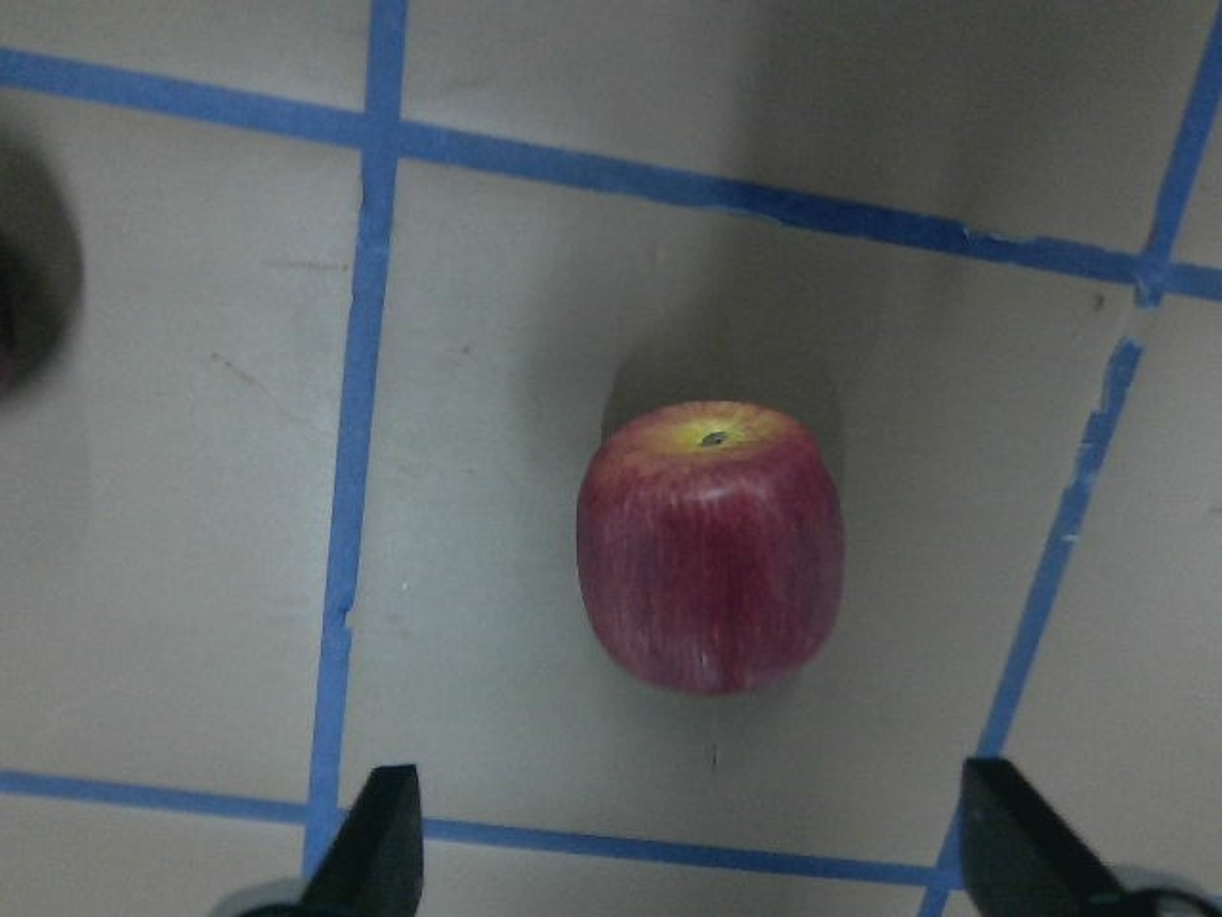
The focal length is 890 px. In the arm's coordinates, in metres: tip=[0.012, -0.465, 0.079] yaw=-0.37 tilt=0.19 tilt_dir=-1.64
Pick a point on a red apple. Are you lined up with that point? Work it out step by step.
Red apple: pixel (711, 533)
Going straight down, the gripper lands at: (650, 608)
Offset right in the image ≈ 0.015 m
Offset up in the image ≈ 0.021 m
Image right, in the arm's axes = (cos(yaw), sin(yaw)) = (cos(-0.37), sin(-0.37)) = (0.932, -0.362)
Image up, in the arm's axes = (-sin(yaw), cos(yaw)) = (0.362, 0.932)
Move = offset right · image right + offset up · image up = 0.015 · (0.932, -0.362) + 0.021 · (0.362, 0.932) = (0.022, 0.014) m
New position = tip + move = (0.012, -0.465) + (0.022, 0.014) = (0.034, -0.451) m
Distance to move = √(0.022² + 0.014²) = 0.026 m
Lined up (within 0.02 m)? 0.026 ≥ 0.02, so no
